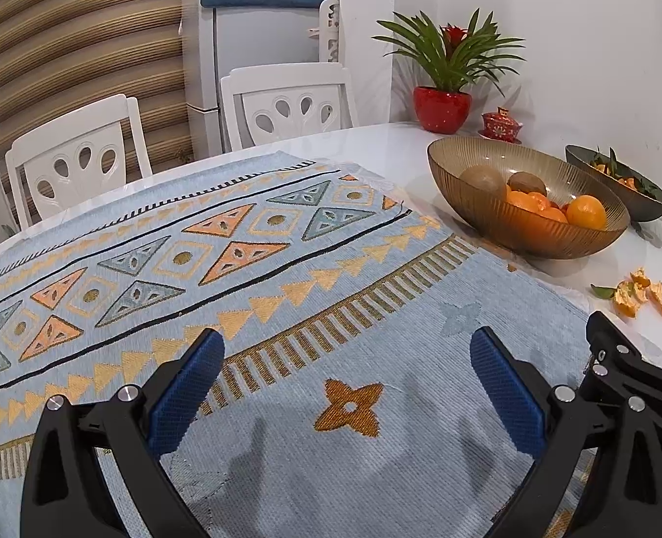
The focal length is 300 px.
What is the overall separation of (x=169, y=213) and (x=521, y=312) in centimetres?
36.4

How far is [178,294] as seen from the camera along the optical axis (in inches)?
8.69

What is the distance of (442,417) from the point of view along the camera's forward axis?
144 mm

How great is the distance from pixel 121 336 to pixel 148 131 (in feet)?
5.457

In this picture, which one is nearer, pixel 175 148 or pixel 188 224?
pixel 188 224

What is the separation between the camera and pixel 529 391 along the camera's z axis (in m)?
0.066

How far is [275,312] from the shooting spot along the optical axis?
210 millimetres

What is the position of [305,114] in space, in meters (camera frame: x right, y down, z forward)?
(-0.067, -0.389, 0.691)

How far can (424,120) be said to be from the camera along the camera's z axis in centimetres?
67.6

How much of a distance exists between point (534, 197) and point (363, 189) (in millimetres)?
219

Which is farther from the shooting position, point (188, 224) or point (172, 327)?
point (188, 224)

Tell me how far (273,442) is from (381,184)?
0.322 m

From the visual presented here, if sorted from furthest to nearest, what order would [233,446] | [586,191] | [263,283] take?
1. [586,191]
2. [263,283]
3. [233,446]

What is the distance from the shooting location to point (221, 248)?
0.267 metres

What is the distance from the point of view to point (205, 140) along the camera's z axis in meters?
1.054

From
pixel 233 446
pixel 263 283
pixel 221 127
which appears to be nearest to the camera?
pixel 233 446

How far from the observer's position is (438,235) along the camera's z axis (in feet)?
0.911

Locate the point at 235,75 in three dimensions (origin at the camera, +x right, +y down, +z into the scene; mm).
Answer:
(-222, -427, 552)

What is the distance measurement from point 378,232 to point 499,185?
0.131 meters

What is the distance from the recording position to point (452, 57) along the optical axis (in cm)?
53.1

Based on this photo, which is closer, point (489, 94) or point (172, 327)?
point (172, 327)

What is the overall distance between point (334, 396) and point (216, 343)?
0.265 feet

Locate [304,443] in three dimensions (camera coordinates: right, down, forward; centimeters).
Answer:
(-1.4, 9.0, 13.7)
